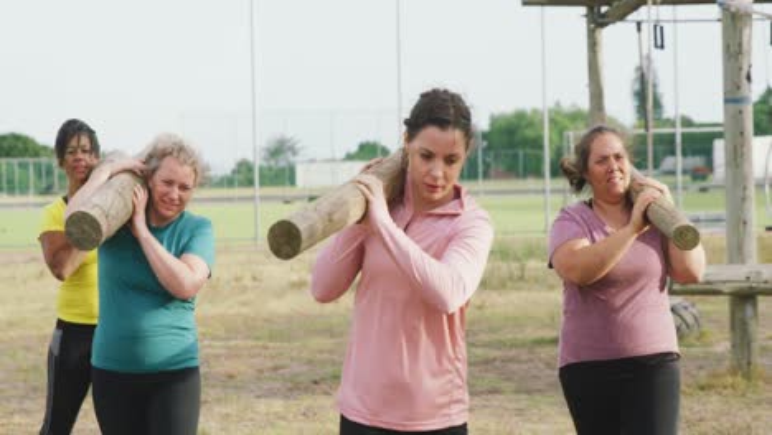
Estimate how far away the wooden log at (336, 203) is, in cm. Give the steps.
Opposite edges: (268, 248), (405, 167)
Actual span ~ 39.4 cm
Apparent span = sqrt((405 - 268)**2 + (248 - 167)**2) = 159 px
Focal length ~ 2030 px
Distance = focal length * actual span / apparent span = 2030 * 39.4 / 159 = 503.0 cm
